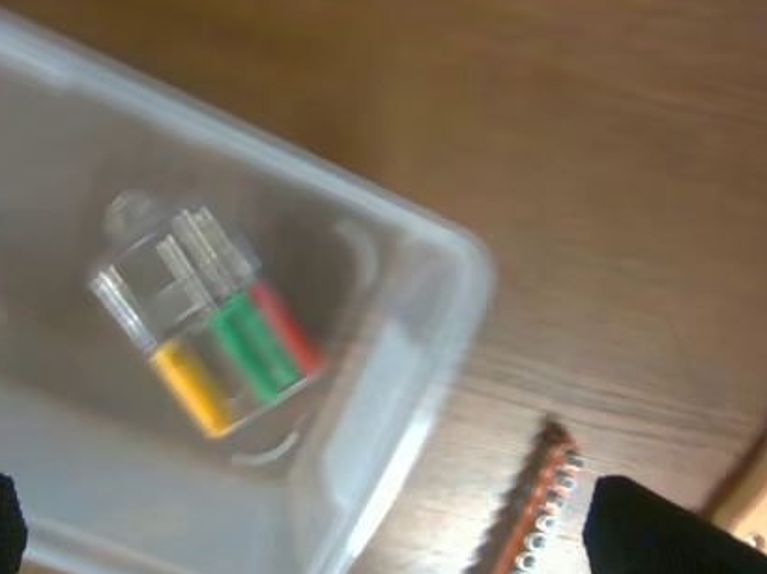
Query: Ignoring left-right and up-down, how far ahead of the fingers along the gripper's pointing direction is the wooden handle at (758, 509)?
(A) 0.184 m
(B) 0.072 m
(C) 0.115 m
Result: A
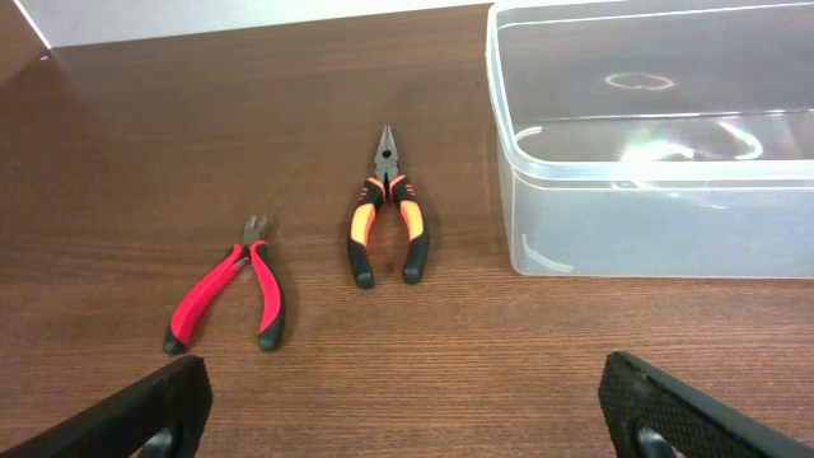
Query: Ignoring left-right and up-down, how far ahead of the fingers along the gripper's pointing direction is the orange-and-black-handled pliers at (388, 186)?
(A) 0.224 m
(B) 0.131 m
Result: A
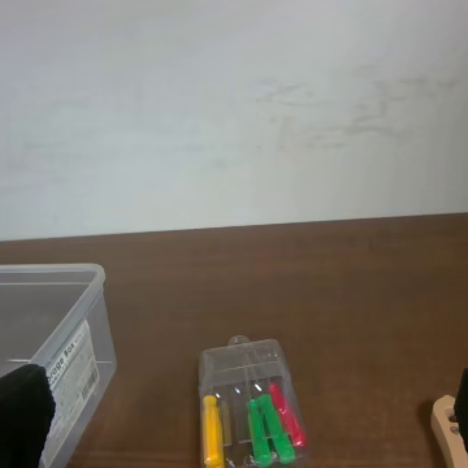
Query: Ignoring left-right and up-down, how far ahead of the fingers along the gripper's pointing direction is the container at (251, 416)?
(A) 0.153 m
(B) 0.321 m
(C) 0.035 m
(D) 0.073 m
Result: A
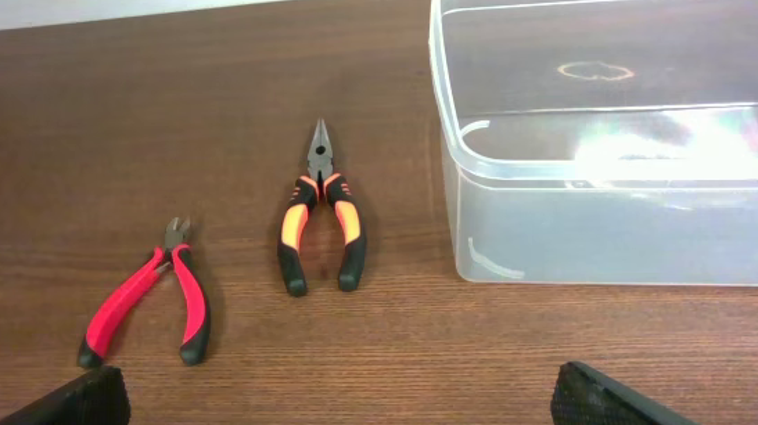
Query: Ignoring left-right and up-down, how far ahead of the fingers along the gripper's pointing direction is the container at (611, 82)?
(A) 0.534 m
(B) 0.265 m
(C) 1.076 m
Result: B
